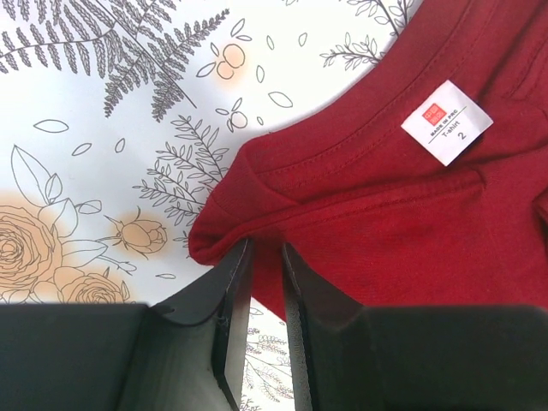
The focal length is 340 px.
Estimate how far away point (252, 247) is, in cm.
14.3
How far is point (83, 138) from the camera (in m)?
0.13
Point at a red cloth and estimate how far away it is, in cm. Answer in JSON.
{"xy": [398, 227], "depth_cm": 14.9}
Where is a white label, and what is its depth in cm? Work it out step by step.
Position in the image: (448, 122)
Endpoints: (423, 146), (471, 99)
Span in pixels = sqrt((471 - 423)**2 + (146 - 99)**2) = 67 px
Actual span ~ 2.6 cm
Depth = focal length * actual span / span in pixels = 340 * 2.6 / 67 = 13.2 cm
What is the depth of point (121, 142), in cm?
13.4
